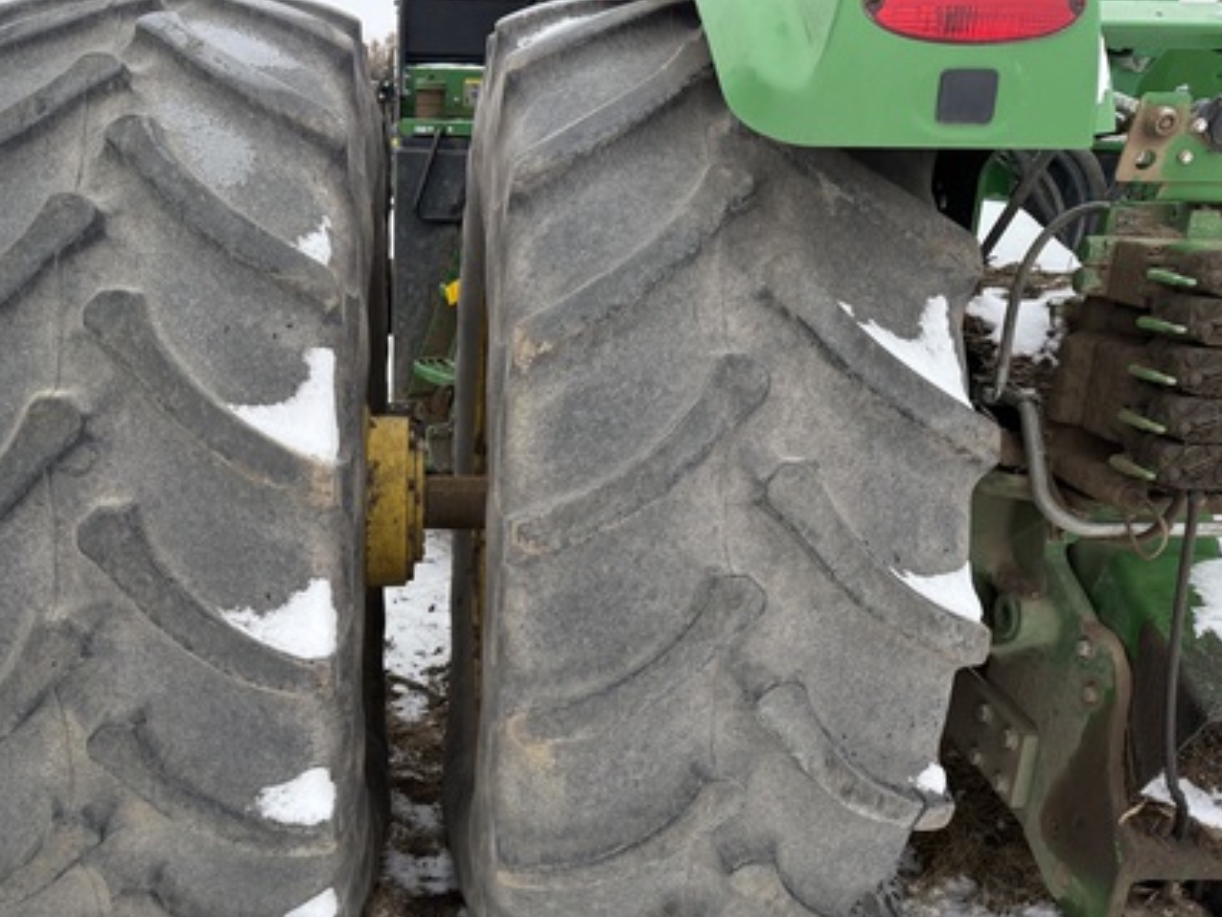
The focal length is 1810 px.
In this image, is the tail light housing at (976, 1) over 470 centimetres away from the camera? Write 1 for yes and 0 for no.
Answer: 0
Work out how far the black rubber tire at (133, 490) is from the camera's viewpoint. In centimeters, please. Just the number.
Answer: 295
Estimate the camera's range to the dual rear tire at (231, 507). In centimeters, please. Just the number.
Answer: 296
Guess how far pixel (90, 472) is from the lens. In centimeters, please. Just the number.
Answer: 295
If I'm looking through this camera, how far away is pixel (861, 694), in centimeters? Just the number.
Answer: 302
